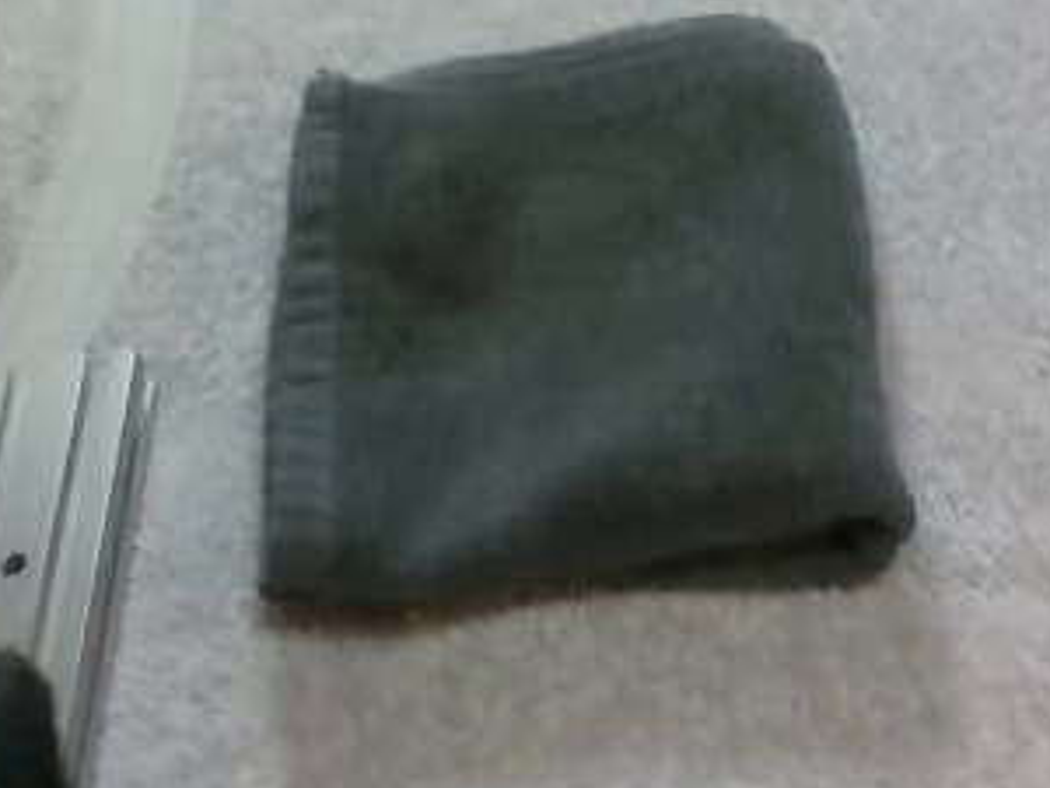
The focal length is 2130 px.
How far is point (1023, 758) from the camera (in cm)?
41.2
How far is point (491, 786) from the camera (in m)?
0.429
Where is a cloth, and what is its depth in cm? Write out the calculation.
Position in the image: (575, 337)
Opposite edges: (274, 330), (871, 296)
Size in pixels = sqrt((871 - 274)^2 + (330 - 296)^2) = 598 px
Actual size: about 13.4 cm
Depth = focal length * actual size / size in pixels = 2130 * 13.4 / 598 = 47.7 cm
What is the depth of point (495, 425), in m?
0.466
